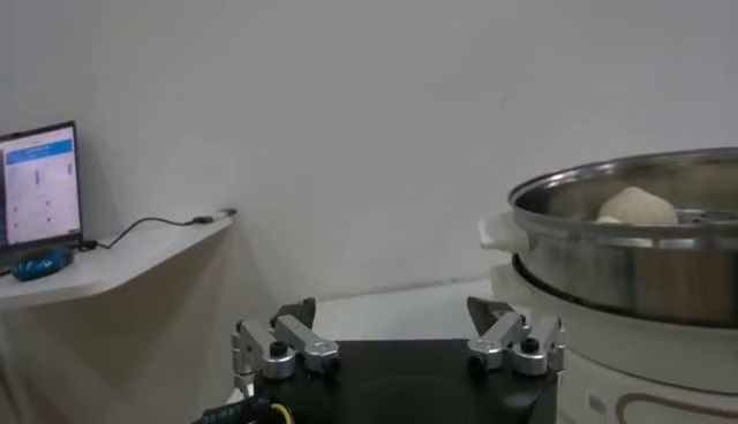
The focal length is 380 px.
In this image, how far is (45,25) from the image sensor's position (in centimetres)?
69.6

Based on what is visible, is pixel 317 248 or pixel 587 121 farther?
pixel 317 248

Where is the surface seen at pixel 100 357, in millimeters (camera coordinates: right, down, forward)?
(-631, 330, 869)

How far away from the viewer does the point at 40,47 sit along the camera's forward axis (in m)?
0.707

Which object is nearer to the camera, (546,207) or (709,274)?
(709,274)

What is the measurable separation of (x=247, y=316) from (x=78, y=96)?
1.782 feet

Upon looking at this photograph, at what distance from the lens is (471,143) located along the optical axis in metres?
0.680

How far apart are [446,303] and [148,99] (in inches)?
26.51

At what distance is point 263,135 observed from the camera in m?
0.710

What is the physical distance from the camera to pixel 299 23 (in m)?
0.657

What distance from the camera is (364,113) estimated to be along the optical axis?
0.683 metres

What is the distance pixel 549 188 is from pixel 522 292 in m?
0.166

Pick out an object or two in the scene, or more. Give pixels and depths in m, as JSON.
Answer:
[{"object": "lit screen", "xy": [43, 186], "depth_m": 0.723}]

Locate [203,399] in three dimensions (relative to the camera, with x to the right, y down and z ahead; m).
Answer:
(-0.394, 0.427, 0.874)

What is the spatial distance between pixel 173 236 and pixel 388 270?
1.284 ft

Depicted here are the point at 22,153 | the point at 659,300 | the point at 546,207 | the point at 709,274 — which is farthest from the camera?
the point at 22,153

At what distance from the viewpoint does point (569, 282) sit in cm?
31.2

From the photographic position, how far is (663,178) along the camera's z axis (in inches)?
18.30
